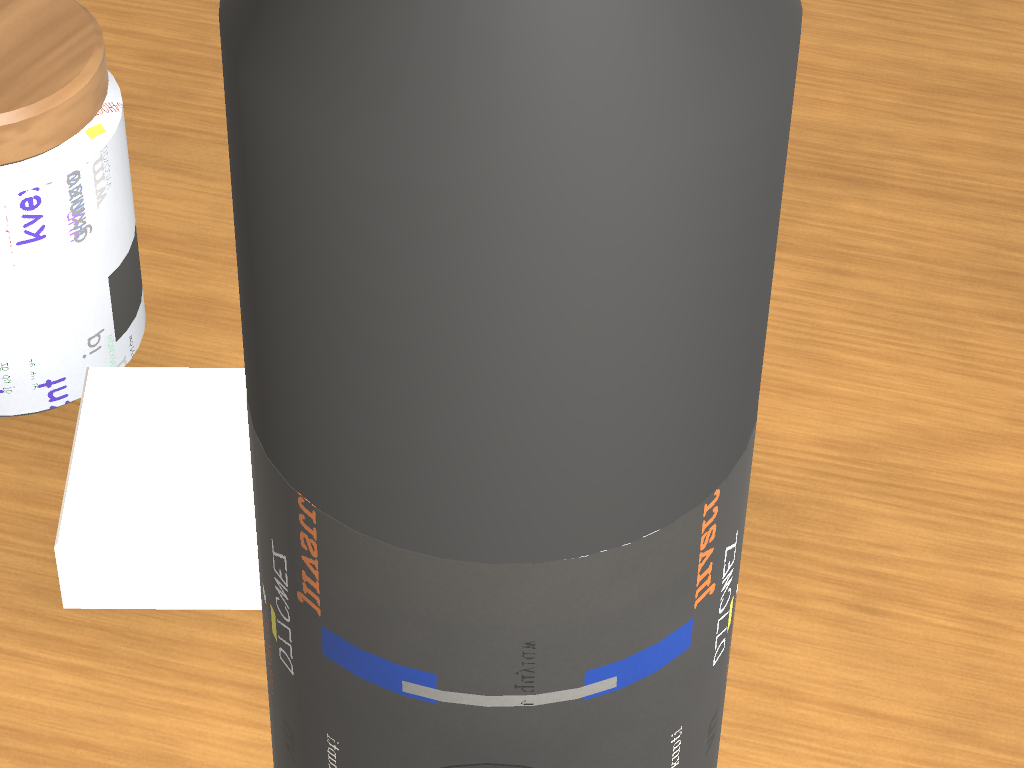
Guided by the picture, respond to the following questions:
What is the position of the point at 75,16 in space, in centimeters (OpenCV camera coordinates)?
(-10.8, -9.1, 60.8)

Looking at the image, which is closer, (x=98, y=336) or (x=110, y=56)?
(x=98, y=336)

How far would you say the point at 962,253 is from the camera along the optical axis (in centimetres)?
69.8

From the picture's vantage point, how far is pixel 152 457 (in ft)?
1.96

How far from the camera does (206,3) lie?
786 millimetres

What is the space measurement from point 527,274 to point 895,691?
0.844ft

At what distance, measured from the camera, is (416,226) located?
349mm

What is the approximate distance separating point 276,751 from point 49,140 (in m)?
0.19

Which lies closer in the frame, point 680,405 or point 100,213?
point 680,405

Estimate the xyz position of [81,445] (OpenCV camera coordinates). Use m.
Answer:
(-0.105, 0.015, 0.601)

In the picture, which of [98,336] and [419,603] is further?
[98,336]

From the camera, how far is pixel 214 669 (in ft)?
1.90

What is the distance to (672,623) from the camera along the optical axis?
0.42m

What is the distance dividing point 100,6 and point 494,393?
17.80 inches

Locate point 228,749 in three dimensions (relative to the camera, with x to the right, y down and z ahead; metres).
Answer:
(-0.065, 0.083, 0.561)

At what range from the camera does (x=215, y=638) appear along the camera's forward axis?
23.06 inches

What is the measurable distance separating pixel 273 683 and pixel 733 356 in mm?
120

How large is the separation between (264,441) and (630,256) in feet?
0.28

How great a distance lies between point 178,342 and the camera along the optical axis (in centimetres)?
66.4

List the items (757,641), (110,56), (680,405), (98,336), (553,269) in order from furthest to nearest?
(110,56) → (98,336) → (757,641) → (680,405) → (553,269)

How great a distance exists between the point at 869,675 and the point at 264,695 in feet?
0.47

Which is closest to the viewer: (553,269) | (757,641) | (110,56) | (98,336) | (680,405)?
(553,269)

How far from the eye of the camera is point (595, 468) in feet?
1.25
